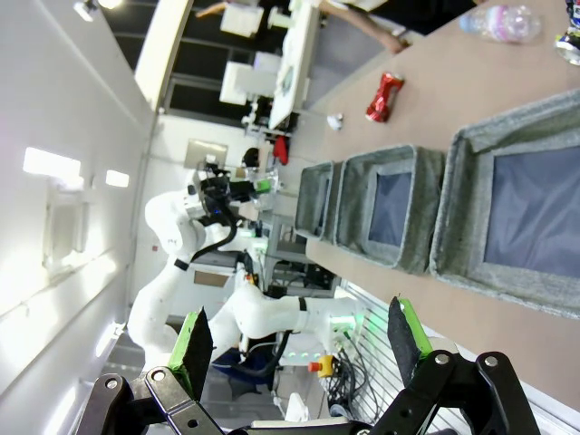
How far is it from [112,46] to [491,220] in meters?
4.289

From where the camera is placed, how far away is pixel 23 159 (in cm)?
186.2

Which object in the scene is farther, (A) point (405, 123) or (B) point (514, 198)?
(A) point (405, 123)

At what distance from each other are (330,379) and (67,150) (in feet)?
9.991

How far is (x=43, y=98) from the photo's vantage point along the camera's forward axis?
2.007 meters

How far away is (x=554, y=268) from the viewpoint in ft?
0.991

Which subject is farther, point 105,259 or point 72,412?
point 105,259

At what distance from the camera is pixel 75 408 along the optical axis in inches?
103.22

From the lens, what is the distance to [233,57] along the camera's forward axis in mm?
5012

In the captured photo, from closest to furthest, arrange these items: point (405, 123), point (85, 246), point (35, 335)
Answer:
point (405, 123) < point (35, 335) < point (85, 246)

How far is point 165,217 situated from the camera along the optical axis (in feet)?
2.754

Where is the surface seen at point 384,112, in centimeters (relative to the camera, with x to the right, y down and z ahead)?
(23.3, -27.7, 74.5)

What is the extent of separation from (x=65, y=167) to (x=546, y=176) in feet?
11.303

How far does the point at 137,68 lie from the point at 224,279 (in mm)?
3853

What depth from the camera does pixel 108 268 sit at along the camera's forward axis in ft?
14.099

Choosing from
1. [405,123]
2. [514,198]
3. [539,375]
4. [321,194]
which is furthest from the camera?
[321,194]

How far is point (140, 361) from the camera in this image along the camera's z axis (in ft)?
13.354

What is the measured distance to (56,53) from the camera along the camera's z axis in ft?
6.540

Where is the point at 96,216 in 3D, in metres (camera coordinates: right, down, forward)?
(-2.419, -0.145, 3.710)

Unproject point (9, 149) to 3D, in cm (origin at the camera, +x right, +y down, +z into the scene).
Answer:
(-191.7, -54.0, 164.7)

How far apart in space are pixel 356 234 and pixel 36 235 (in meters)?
2.645

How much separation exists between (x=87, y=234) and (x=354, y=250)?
143.55 inches

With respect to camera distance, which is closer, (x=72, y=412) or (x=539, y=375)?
(x=539, y=375)
